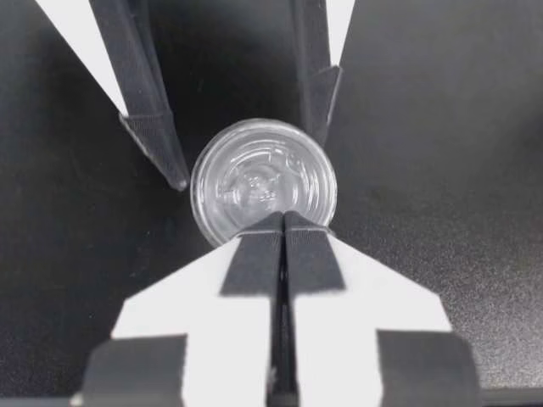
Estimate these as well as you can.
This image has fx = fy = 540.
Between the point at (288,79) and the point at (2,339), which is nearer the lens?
the point at (2,339)
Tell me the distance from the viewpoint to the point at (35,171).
roughly 18.5 cm
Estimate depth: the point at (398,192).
roughly 20.7 cm
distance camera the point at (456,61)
roughly 23.3 cm
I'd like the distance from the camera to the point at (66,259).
roughly 17.7 cm
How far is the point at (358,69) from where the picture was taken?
roughly 22.3 cm
